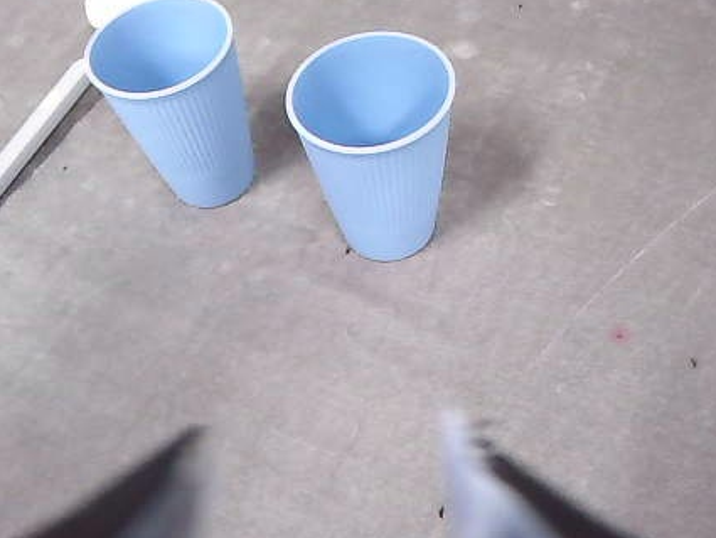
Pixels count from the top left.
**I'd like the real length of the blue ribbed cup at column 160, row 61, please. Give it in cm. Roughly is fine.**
12

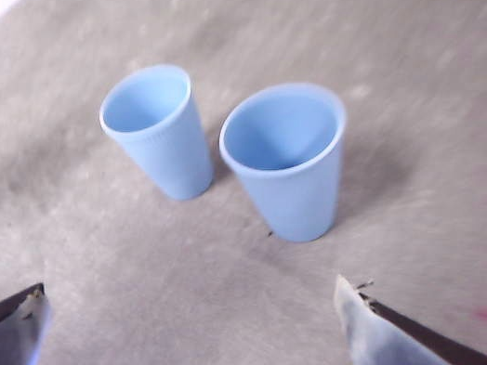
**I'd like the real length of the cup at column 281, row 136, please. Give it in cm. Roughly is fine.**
11

